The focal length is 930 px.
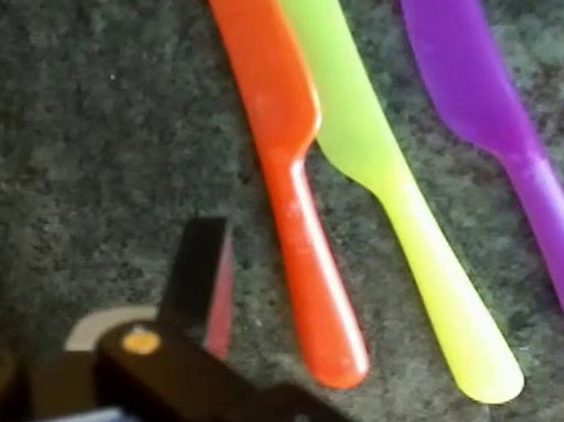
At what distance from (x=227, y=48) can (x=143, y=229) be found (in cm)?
7.9

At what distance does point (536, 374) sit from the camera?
0.314 meters

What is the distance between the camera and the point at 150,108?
279 millimetres

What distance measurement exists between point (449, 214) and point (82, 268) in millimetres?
129

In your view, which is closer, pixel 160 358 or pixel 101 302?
pixel 160 358

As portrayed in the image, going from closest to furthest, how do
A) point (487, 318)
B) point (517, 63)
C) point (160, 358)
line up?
point (160, 358) → point (517, 63) → point (487, 318)

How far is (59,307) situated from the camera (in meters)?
0.340

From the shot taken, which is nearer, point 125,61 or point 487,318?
point 125,61

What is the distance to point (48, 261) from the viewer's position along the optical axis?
32.6cm

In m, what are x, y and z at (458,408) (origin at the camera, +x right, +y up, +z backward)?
(0.062, -0.070, -0.330)

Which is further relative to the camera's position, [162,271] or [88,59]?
[162,271]

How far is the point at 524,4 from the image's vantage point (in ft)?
0.774

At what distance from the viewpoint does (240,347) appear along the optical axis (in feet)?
1.095

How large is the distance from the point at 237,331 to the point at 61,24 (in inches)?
4.92

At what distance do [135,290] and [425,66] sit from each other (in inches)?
5.37

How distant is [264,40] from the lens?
254 millimetres

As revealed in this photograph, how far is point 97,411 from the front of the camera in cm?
11.3

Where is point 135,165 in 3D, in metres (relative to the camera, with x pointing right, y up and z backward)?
(-0.046, 0.015, -0.293)

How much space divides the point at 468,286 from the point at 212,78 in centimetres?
10.3

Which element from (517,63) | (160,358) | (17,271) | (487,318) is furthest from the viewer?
(17,271)

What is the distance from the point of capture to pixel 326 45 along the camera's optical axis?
9.94 inches

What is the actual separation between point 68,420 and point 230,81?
16.8 centimetres

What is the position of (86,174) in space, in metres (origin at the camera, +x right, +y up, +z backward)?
(-0.063, 0.012, -0.299)
